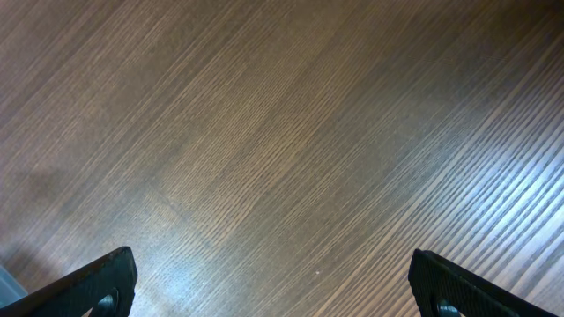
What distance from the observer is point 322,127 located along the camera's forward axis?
0.971 feet

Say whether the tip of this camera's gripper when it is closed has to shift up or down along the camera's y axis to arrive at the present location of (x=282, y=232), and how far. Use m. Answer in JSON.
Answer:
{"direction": "down", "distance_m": 0.043}

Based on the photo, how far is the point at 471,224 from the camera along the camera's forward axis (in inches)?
11.19

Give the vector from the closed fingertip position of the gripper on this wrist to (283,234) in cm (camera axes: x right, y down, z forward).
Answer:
(0.4, 4.5, 20.0)

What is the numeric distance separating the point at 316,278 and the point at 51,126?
332 mm

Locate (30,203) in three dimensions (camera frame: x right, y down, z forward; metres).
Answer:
(-0.275, 0.051, 0.313)

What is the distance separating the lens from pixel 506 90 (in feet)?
0.938

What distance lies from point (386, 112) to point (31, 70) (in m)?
0.391

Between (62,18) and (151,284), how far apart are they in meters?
0.311

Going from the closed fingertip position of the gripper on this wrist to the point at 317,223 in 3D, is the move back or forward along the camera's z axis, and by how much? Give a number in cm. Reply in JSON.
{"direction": "forward", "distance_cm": 19.9}

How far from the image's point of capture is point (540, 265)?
0.280m

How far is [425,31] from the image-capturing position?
29.3 cm

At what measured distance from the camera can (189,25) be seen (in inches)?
12.12

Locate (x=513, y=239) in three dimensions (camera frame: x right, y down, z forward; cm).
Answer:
(23.3, 8.1, 28.2)

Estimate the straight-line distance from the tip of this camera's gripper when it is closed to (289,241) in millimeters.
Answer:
207

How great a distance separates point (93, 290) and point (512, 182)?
1.151 ft

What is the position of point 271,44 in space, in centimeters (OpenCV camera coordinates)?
(-0.8, -11.9, 30.2)

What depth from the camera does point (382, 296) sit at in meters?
0.287

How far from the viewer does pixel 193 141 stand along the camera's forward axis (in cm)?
30.4

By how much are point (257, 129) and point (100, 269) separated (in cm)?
23.3

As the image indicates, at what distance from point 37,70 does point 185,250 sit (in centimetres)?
26.0

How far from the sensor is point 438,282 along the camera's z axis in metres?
0.080

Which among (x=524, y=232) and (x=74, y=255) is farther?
(x=74, y=255)

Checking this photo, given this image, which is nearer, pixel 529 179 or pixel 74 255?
pixel 529 179
